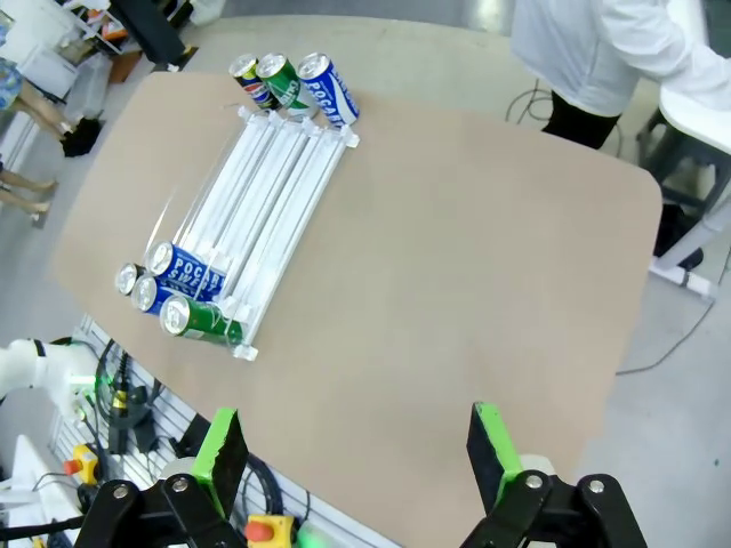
depth from camera for pixel (685, 280)
In centimetres, please.
113.8 cm.
How much extra depth does pixel (182, 56) have over pixel (178, 94) in centimetres?
136.9 cm.
Please tell me the depth of pixel (291, 388) as seen from the camera. In centimetres, please.
56.9 cm.
Has pixel (358, 420) got more than 30 cm of space between it and the camera? Return a boolean.
True
What's the camera's distance to pixel (618, 196) in centimetres?
48.3 cm.
